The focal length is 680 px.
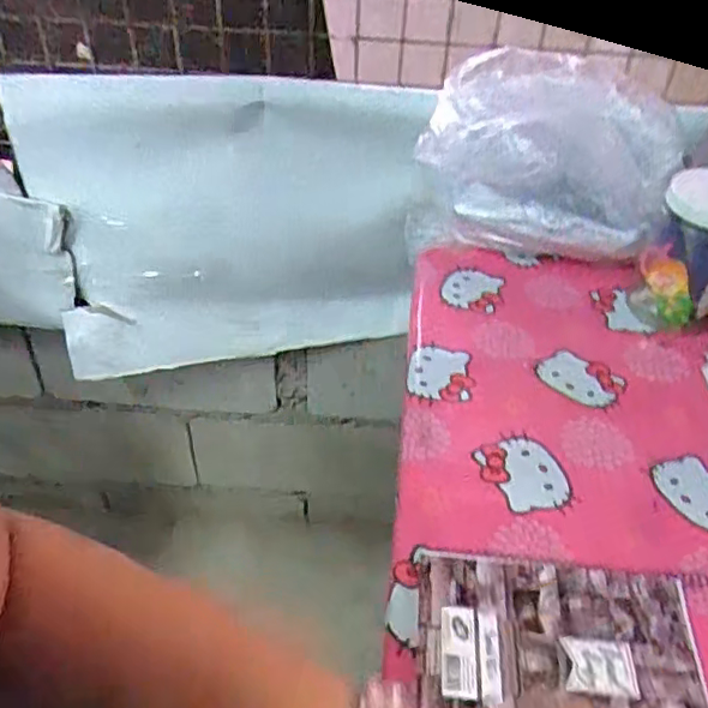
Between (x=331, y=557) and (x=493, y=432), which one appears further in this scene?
(x=331, y=557)

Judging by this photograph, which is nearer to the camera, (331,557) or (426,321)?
(426,321)

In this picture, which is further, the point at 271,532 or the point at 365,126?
the point at 271,532

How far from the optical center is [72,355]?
3.338ft

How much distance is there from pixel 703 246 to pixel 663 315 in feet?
0.295

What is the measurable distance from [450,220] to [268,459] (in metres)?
0.636

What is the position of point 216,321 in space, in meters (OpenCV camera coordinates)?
(-0.211, -0.051, 1.047)

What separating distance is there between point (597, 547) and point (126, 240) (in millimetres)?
742

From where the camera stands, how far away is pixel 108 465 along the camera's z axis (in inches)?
50.88

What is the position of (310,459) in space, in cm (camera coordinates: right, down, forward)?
(-8.3, 19.8, 128.5)

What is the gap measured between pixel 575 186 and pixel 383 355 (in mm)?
445

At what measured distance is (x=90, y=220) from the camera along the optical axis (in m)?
0.943

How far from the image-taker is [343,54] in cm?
88.0

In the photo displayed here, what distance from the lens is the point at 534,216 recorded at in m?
0.788

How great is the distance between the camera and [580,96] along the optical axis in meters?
0.760

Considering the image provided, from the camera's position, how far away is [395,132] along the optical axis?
91.6cm

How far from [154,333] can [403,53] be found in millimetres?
530

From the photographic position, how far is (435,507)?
59.1 cm

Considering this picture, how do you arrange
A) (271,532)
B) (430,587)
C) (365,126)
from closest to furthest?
(430,587) → (365,126) → (271,532)

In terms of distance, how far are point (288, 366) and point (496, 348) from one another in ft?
1.475

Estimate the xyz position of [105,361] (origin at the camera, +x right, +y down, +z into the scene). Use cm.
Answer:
(-38.2, 1.2, 104.3)

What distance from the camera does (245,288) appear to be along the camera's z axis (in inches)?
41.65

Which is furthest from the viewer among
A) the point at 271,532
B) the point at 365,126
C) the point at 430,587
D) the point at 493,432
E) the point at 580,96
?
the point at 271,532
